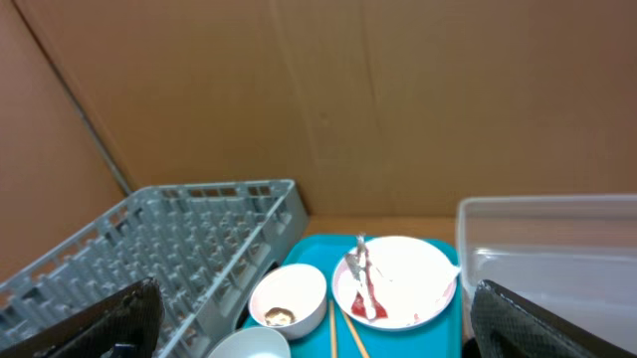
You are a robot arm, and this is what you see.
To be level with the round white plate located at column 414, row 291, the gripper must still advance 11.7 inches.
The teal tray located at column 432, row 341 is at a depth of 16.2 inches.
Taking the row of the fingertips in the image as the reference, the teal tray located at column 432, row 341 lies below it.
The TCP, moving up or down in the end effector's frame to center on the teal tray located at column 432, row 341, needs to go 11.4 inches down.
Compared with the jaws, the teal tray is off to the right.
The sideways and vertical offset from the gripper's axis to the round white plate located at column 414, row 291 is 5.7 inches right and 11.2 inches down.
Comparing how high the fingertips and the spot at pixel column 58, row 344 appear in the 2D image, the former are higher.
